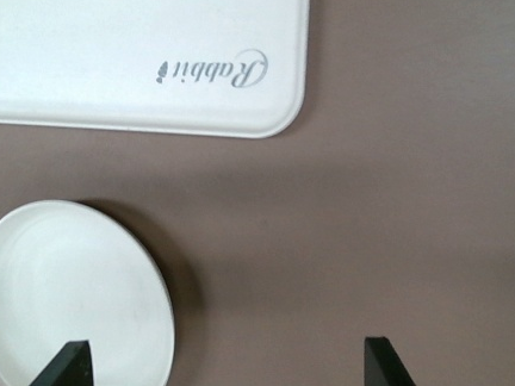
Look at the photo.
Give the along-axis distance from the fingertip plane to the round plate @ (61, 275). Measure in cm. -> approx. 22.4 cm
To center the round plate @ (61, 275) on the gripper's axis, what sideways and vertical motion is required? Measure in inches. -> 6.1 in left; 1.9 in down
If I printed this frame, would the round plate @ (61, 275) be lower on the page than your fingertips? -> no
